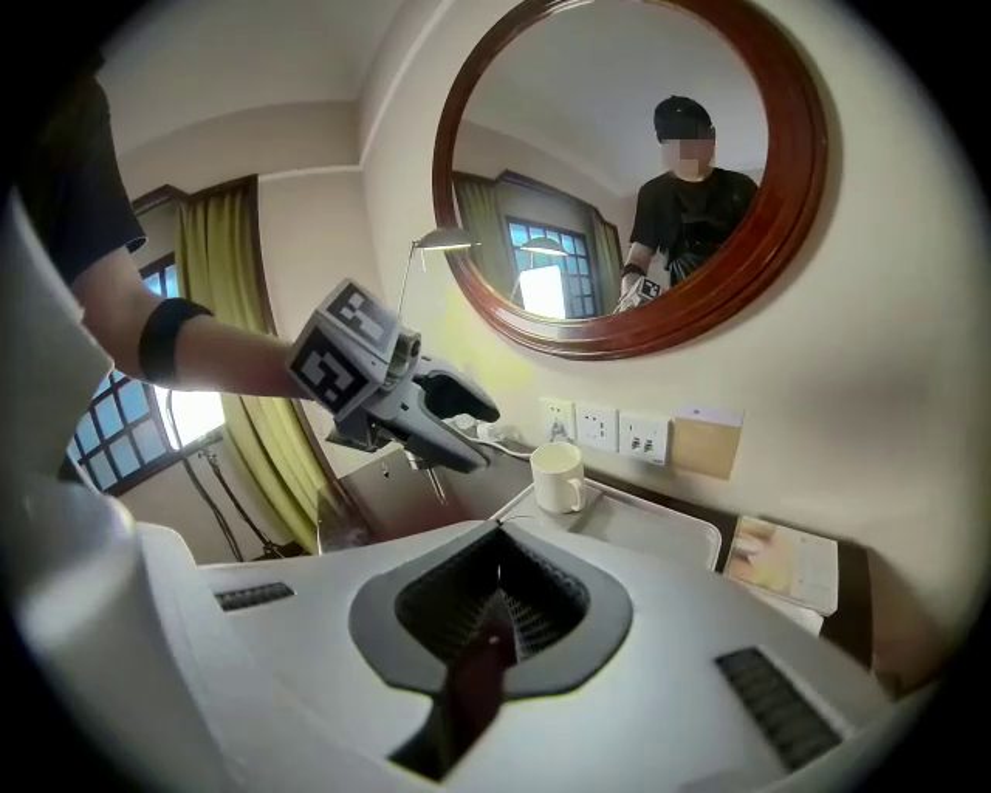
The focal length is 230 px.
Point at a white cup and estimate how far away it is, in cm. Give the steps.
Location: (555, 463)
Edge pixels: (554, 442), (562, 513)
Size in the image = sqrt((562 - 554)^2 + (513 - 442)^2) = 71 px
True size ≈ 11.8 cm
Distance = focal length * true size / size in the image = 230 * 11.8 / 71 = 38.2 cm
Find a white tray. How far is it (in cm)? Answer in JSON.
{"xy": [613, 516], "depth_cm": 32.9}
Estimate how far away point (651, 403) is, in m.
0.341
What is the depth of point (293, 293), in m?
0.869
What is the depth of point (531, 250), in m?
0.398
